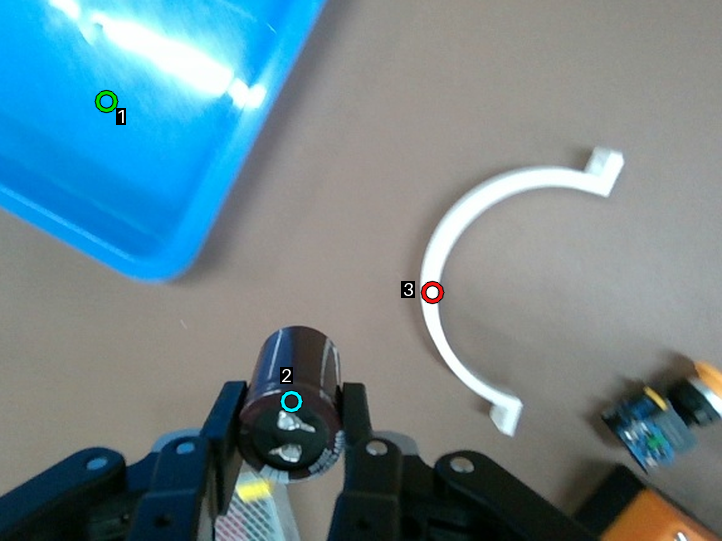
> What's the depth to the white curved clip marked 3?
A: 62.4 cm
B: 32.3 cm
B
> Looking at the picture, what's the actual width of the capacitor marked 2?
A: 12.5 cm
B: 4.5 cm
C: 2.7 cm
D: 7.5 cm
C
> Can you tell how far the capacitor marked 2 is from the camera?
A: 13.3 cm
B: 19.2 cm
A
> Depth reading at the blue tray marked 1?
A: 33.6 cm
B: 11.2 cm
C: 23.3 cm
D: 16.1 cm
A
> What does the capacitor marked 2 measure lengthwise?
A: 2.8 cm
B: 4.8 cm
B
